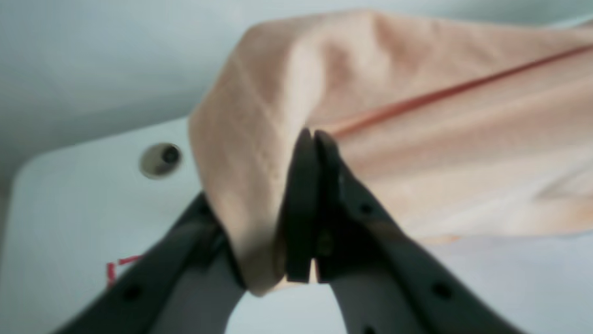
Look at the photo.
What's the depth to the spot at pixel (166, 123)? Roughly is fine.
About 56 cm
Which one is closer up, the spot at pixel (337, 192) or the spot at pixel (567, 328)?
The spot at pixel (337, 192)
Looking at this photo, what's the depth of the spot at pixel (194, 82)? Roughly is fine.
About 55 cm
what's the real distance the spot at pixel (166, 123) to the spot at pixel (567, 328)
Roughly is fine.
About 58 cm
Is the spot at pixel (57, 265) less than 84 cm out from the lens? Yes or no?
Yes
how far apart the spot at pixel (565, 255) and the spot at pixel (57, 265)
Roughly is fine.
About 61 cm
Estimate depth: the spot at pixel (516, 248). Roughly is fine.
About 41 cm
